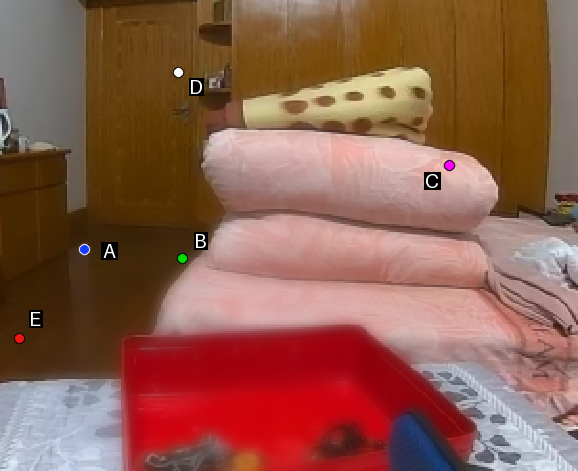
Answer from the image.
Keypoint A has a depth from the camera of 3.10m.
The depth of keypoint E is 1.69m.
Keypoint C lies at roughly 1.11m from the camera.
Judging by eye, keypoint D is 3.85m from the camera.
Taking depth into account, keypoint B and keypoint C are 2.20m apart.
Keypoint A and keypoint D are 1.61m apart.
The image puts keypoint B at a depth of 3.05m.
